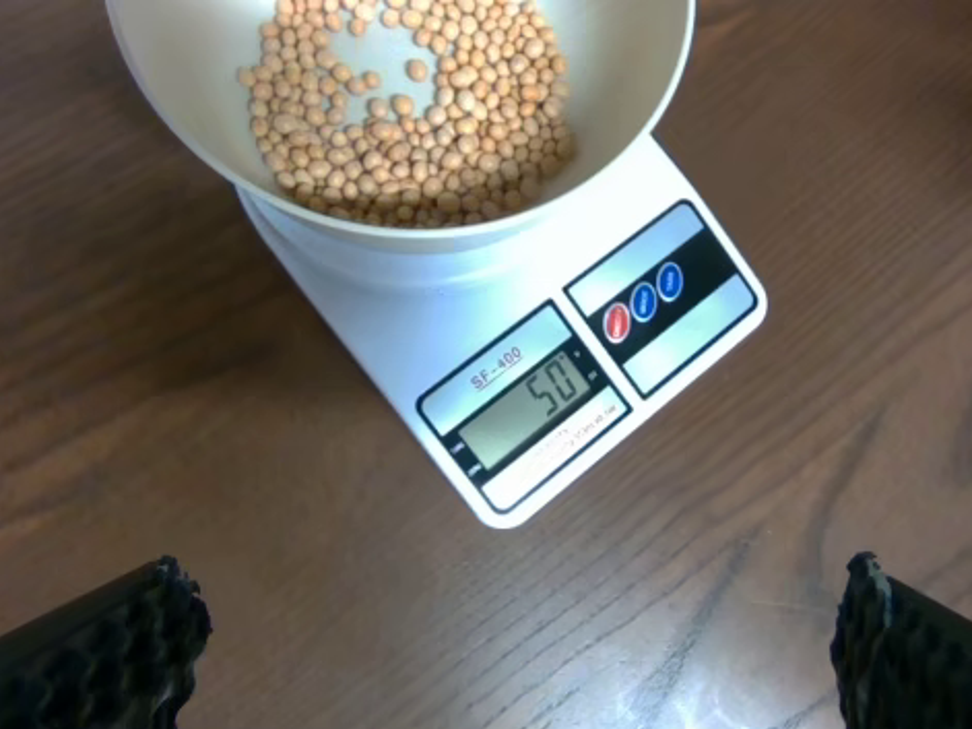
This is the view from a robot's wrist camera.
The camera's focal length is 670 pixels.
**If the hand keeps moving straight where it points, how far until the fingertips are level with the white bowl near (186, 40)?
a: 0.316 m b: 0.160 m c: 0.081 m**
b

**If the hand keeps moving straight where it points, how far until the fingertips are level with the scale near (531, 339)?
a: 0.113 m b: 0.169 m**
b

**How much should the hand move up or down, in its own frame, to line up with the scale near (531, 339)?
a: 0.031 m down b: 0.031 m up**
a

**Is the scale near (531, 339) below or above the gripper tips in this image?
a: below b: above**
b

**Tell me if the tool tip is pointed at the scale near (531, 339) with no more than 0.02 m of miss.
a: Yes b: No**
b

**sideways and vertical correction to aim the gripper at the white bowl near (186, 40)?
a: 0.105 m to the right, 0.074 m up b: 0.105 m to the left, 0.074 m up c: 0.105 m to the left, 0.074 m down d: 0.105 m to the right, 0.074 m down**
b

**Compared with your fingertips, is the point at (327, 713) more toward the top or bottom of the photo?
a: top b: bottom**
b

